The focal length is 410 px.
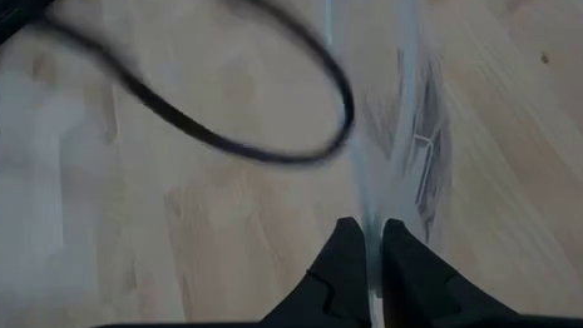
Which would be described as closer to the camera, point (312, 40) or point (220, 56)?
point (312, 40)

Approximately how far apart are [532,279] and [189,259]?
245mm

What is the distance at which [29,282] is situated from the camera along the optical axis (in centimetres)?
42.2

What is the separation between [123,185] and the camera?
1.309 ft

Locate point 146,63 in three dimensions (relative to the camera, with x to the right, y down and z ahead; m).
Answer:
(-0.151, -0.105, 0.440)

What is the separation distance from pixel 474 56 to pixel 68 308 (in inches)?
15.86

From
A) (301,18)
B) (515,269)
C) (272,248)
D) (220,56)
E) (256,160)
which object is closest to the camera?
(515,269)

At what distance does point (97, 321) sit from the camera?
362 mm

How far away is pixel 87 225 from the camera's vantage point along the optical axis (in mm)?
406

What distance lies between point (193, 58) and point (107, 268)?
21.1cm

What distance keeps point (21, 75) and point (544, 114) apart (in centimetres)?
60.5

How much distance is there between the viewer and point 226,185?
338 mm

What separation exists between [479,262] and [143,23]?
1.373 ft

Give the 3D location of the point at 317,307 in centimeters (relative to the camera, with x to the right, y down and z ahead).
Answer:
(0.4, 2.2, 6.1)

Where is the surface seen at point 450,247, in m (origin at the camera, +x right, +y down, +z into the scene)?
(0.097, 0.051, 0.239)

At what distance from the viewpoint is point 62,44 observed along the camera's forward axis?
534mm

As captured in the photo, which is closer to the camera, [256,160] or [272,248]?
[272,248]

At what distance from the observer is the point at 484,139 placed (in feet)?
0.817

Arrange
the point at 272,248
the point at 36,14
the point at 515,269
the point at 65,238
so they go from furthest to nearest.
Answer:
the point at 36,14, the point at 65,238, the point at 272,248, the point at 515,269

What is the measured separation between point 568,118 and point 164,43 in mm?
374

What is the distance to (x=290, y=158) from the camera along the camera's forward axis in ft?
1.039

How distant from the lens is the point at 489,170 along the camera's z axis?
242 millimetres

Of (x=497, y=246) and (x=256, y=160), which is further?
(x=256, y=160)
